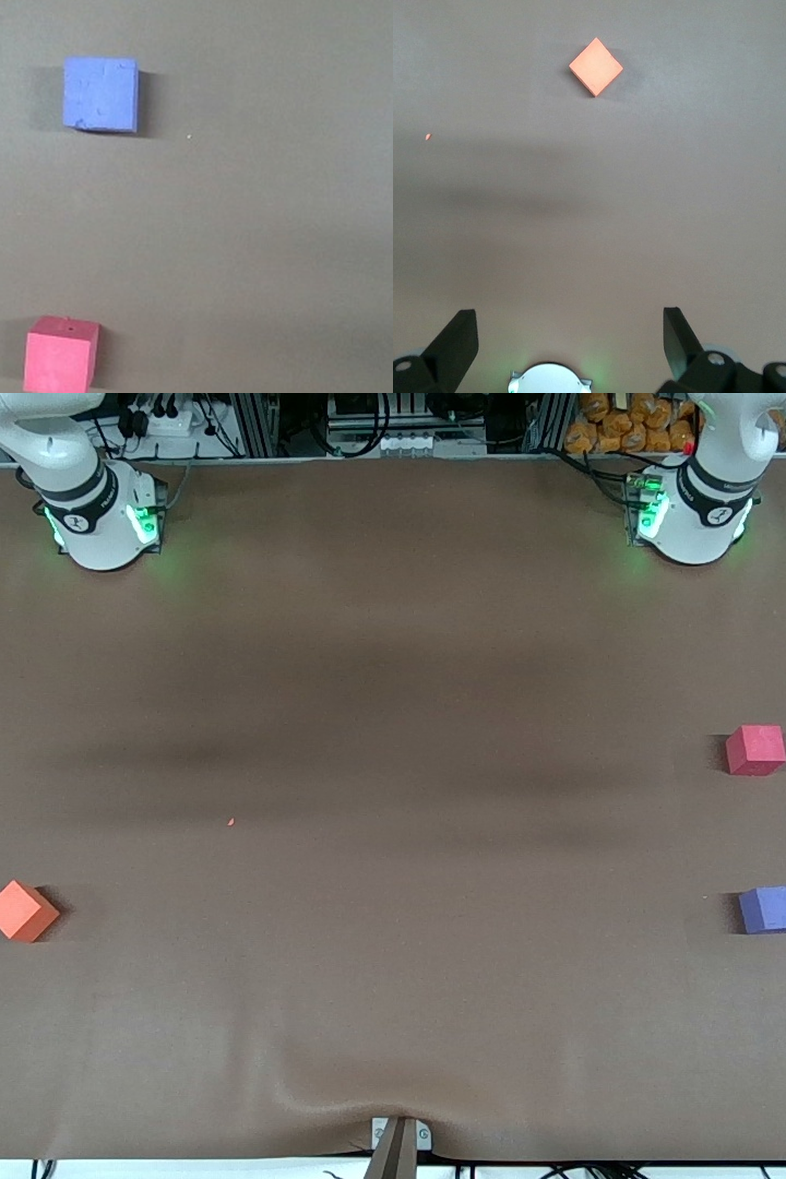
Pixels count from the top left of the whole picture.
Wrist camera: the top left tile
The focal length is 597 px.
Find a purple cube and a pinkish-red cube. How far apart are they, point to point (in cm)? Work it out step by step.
Purple cube: pixel (102, 95), depth ≈ 51.0 cm
Pinkish-red cube: pixel (62, 356), depth ≈ 55.4 cm
Gap in the image plane ≈ 23.4 cm
Depth gap = 55.4 − 51.0 = 4.4 cm
Straight-line distance = √(gap in the image plane² + depth gap²) = √(23.4² + 4.4²) = 23.8 cm
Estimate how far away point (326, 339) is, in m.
0.60
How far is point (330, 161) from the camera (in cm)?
56.6
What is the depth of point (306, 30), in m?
0.55
